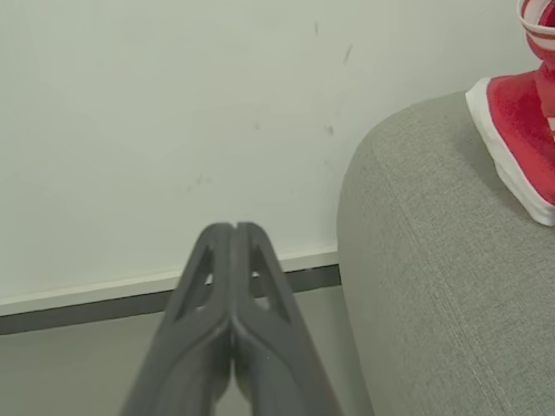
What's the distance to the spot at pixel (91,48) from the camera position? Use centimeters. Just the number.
62.2
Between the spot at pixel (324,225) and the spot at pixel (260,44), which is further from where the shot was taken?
spot at pixel (324,225)
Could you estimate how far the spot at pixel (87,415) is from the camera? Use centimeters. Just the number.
69.0
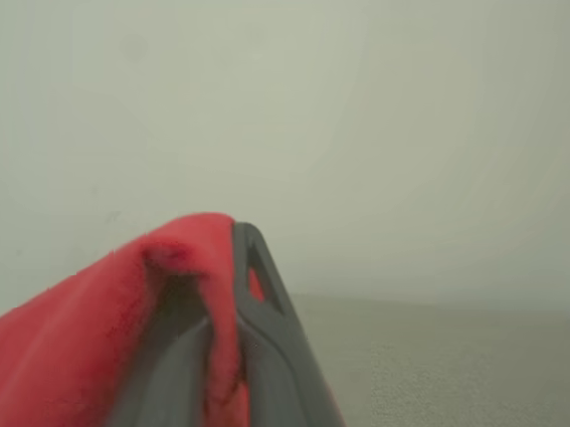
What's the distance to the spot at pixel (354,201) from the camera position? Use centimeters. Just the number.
70.8
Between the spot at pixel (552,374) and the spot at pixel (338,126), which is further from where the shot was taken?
spot at pixel (338,126)
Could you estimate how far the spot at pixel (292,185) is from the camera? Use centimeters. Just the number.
67.9
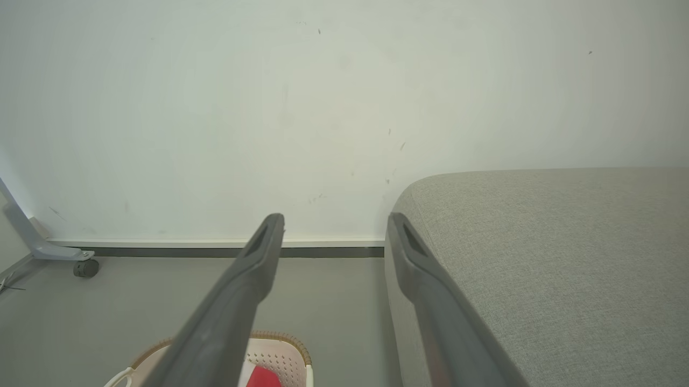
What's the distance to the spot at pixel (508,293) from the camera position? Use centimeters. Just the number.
25.6
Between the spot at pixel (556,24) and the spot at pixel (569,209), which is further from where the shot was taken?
spot at pixel (556,24)
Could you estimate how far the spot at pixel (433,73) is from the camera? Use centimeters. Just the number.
54.4
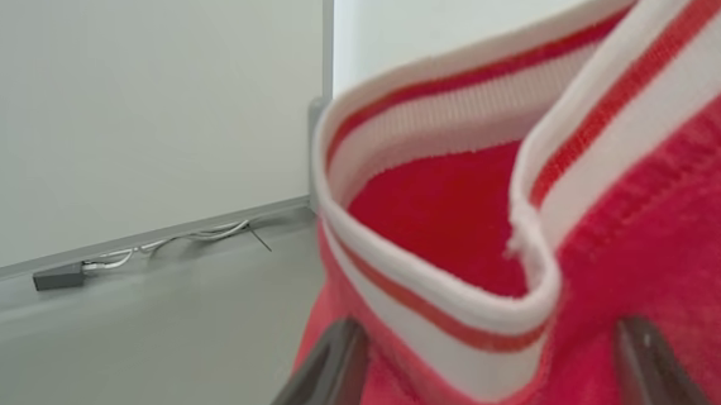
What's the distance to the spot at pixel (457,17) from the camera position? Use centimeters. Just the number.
82.5
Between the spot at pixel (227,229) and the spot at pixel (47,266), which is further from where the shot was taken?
spot at pixel (227,229)
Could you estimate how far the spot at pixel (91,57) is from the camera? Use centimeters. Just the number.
85.9
